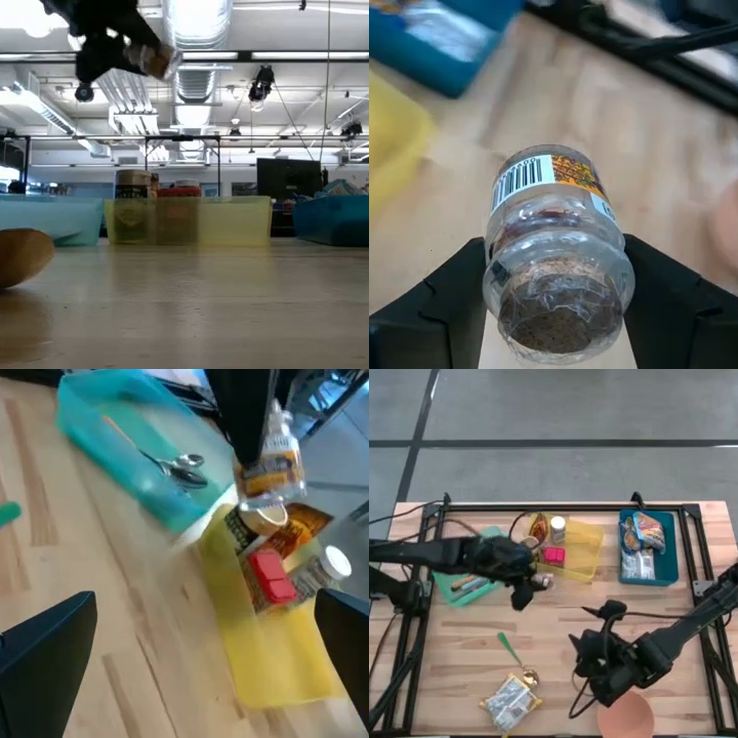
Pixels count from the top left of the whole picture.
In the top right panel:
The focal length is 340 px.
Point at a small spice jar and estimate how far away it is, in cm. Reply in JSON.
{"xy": [555, 251], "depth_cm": 7.6}
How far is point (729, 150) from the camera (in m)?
0.547
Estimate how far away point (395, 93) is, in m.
0.312
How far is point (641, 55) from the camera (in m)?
0.555
